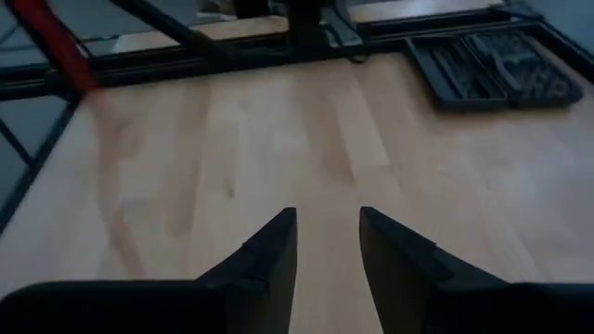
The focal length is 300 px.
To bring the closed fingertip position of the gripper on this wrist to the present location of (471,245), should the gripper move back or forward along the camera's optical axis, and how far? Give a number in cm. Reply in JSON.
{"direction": "forward", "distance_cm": 15.8}

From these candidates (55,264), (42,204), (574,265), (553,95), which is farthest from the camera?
(553,95)

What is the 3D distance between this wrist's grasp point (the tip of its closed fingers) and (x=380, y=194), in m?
0.21

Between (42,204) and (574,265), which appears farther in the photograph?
(42,204)

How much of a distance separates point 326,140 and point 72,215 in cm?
29.2

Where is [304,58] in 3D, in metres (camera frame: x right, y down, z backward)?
(0.008, -0.173, -0.476)

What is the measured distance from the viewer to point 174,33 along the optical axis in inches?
17.07

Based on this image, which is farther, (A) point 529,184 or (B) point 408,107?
(B) point 408,107

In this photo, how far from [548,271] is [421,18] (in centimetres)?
43.0

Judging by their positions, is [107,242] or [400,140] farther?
[400,140]

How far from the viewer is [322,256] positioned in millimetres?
271

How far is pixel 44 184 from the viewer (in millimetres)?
353

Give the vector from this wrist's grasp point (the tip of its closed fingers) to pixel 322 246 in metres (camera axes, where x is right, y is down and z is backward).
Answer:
(0.010, 0.054, -0.169)

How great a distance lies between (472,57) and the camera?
42.6cm

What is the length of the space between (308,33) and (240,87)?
0.431 ft

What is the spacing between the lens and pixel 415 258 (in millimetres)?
67

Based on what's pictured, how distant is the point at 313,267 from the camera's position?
0.27 m

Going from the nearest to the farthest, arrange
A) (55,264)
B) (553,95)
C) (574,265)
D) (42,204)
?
1. (574,265)
2. (55,264)
3. (42,204)
4. (553,95)

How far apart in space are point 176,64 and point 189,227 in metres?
0.30

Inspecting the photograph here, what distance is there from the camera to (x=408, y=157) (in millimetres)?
339

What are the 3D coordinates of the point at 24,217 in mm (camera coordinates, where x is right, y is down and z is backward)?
(-299, 54, -324)

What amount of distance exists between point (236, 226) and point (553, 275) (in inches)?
10.97

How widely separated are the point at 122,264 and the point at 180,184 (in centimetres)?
9.9

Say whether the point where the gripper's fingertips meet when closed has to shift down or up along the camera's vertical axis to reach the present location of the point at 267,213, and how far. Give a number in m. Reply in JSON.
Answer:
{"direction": "down", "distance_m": 0.028}

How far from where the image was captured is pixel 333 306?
243mm

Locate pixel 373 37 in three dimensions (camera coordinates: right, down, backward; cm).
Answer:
(11.9, -21.2, -48.7)

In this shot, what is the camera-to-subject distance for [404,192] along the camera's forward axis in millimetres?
309
